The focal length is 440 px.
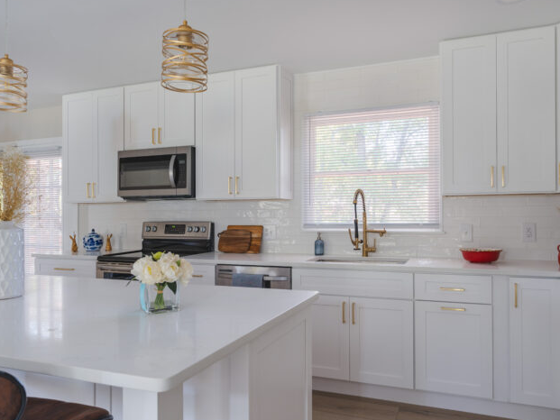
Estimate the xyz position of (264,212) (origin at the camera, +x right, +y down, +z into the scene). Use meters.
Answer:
(-0.13, 0.02, 3.94)

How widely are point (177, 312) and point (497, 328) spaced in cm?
203

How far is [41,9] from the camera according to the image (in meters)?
2.65

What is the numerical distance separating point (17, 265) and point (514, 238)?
10.0ft

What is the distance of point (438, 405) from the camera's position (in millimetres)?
2856

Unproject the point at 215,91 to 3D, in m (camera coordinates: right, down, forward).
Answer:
(-0.54, -1.00, 3.74)

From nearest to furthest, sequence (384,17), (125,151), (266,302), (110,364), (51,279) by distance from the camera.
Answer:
(110,364)
(266,302)
(51,279)
(384,17)
(125,151)

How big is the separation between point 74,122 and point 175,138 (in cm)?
120

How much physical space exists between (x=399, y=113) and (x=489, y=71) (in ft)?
2.48

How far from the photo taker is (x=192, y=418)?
1.41 meters

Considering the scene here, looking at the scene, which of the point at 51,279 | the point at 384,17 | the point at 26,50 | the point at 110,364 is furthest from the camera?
the point at 26,50

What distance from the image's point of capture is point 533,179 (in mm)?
2814

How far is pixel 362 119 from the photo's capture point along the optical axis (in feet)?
11.9

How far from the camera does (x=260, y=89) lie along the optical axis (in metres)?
3.59

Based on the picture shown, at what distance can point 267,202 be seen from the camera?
394 centimetres

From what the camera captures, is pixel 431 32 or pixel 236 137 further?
pixel 236 137

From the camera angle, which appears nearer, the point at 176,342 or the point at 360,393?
the point at 176,342

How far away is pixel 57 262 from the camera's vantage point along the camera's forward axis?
4064 millimetres

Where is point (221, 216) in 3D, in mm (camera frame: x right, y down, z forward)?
(-540, 63, 4104)

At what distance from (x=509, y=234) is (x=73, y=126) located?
13.1ft

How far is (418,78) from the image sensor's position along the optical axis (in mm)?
3443

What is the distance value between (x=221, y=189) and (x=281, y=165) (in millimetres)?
564

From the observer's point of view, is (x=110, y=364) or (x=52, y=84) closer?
(x=110, y=364)
